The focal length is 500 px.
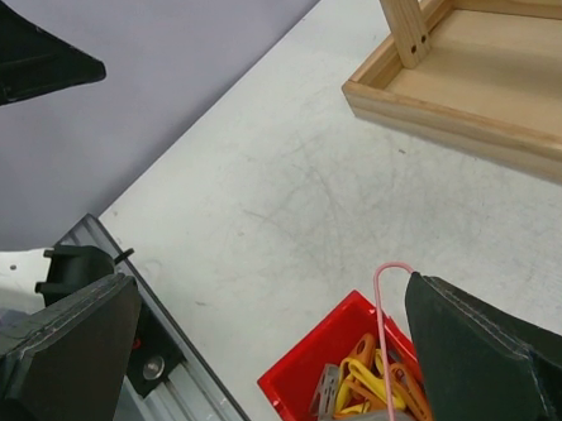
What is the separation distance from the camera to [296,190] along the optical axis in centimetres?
65.9

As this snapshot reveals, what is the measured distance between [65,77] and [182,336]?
346mm

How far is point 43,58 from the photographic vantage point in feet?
1.16

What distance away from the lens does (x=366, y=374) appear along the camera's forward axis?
423 mm

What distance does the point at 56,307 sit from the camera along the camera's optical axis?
11.0cm

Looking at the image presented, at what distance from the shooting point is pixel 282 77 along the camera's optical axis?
2.713ft

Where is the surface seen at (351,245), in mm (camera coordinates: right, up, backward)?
(79, -40, -566)

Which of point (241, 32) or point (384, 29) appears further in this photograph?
point (241, 32)

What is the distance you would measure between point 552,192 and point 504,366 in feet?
1.54

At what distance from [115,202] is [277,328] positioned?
428 millimetres

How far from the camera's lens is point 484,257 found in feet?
1.59

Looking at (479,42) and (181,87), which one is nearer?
(479,42)

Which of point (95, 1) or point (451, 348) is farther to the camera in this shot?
point (95, 1)

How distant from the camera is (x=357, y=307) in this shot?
0.43m

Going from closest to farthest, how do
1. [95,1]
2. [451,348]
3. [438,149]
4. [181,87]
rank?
1. [451,348]
2. [438,149]
3. [95,1]
4. [181,87]

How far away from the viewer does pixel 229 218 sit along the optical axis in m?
0.69

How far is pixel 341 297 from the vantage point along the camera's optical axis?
53.3 cm

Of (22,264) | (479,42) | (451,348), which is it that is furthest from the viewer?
(479,42)

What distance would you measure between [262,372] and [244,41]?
588mm

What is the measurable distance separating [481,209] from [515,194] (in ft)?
0.12

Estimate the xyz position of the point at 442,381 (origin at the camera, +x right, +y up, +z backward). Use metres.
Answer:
(0.038, -0.040, -0.116)

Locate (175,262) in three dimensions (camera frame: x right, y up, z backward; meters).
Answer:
(-0.146, -0.072, -0.685)

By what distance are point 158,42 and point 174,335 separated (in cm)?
46.1
